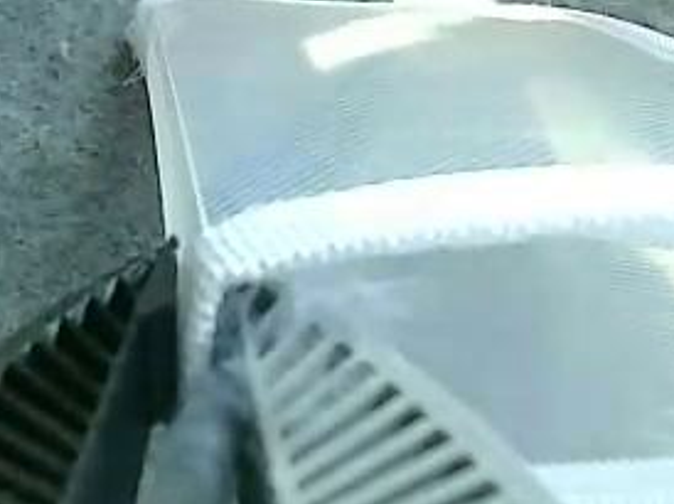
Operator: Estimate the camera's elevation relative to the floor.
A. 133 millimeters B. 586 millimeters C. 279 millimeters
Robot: C.
